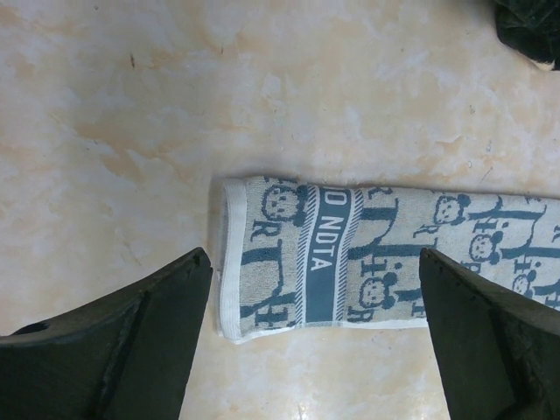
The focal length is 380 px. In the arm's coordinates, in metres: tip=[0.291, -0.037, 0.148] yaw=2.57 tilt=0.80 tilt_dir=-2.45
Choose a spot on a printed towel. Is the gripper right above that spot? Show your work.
Printed towel: at (325, 242)
Where the gripper would land: (261, 216)
Error right in the image ≈ 0.049 m
Error up in the image ≈ -0.022 m
Image right, in the arm's axes = (cos(yaw), sin(yaw)) = (cos(2.57), sin(2.57)) = (-0.841, 0.541)
Image up, in the arm's axes = (-sin(yaw), cos(yaw)) = (-0.541, -0.841)
Move = error right × image right + error up × image up = 0.049 × (-0.841, 0.541) + (-0.022) × (-0.541, -0.841) = (-0.029, 0.045) m
Goal = tip + move = (0.291, -0.037) + (-0.029, 0.045) = (0.262, 0.008) m
Length of the move = √((-0.029)² + 0.045²) = 0.054 m
Lined up (within 0.02 m)? 0.054 ≥ 0.02, so no
